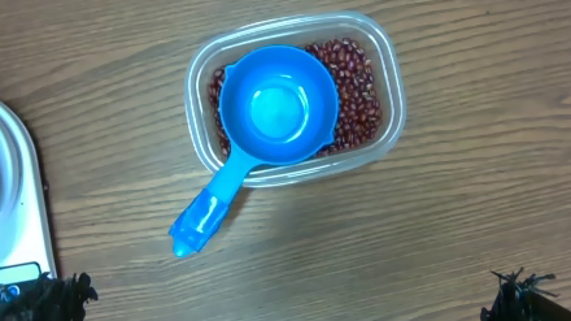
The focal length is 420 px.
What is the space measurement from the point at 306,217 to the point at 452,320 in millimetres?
164

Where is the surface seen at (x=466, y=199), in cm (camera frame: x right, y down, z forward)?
(16.7, 3.6, 38.6)

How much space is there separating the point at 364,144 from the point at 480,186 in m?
0.14

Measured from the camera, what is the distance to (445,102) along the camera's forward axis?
386 mm

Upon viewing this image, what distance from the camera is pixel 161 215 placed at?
15.01 inches

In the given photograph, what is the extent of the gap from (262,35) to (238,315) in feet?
0.80

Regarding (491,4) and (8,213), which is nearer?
(8,213)

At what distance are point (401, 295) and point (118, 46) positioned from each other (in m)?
0.34

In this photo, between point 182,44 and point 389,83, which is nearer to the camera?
point 389,83

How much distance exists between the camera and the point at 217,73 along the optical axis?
314 millimetres

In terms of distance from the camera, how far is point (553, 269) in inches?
15.24

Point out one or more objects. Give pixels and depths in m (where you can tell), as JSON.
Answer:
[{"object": "small blue scoop", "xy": [274, 108], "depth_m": 0.333}, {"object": "clear plastic tub", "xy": [391, 115]}]

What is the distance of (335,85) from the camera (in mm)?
333

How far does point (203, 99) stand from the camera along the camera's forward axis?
1.021ft

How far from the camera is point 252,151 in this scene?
308 millimetres

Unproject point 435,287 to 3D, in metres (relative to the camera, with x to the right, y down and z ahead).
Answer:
(0.137, 0.116, 0.385)

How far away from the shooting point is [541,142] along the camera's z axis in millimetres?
387

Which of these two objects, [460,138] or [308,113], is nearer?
[308,113]
